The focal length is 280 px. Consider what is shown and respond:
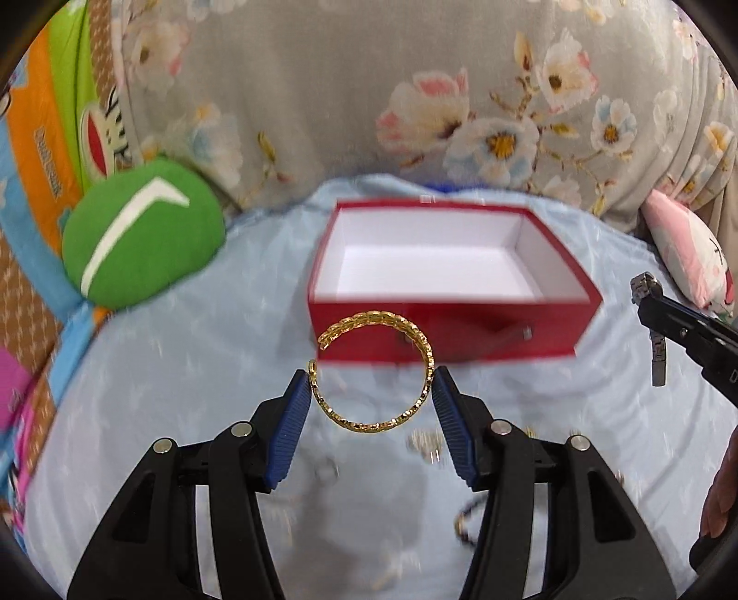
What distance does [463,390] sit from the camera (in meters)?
0.276

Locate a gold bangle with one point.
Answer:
(374, 372)

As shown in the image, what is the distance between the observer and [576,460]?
5.1 centimetres

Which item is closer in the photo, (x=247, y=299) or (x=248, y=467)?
(x=248, y=467)

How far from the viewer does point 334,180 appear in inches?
21.41

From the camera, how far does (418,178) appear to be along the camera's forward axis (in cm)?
55.6

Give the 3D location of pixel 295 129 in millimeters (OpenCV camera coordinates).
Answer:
(-138, -319, 450)

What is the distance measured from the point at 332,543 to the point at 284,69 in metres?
0.631

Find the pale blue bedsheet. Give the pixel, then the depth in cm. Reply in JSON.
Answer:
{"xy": [184, 369], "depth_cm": 29.5}

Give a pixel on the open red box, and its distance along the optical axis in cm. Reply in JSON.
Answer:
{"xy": [452, 333], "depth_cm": 26.9}

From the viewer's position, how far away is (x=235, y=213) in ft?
1.877

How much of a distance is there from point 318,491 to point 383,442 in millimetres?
75

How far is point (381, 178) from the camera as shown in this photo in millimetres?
500

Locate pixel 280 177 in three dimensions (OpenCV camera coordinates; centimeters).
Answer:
(-18.2, -25.1, 52.7)

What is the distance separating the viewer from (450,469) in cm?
21.2

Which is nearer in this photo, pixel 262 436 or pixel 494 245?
pixel 262 436

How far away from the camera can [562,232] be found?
0.461 meters

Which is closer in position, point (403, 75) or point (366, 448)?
point (366, 448)

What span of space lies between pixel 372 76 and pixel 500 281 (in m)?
0.408

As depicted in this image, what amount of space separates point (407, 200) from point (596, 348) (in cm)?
36.2
